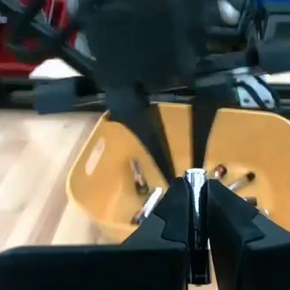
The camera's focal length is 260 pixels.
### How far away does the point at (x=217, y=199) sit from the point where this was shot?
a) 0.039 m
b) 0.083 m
b

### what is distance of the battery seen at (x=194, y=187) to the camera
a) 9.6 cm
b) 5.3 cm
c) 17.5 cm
a

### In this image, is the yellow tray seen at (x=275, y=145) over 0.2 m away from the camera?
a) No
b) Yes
b

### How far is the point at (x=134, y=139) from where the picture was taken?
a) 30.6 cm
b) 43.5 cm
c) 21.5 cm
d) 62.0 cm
a

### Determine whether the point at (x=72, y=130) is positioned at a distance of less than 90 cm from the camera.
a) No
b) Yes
b

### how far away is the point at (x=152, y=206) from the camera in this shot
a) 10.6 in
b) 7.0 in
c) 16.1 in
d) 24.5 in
a

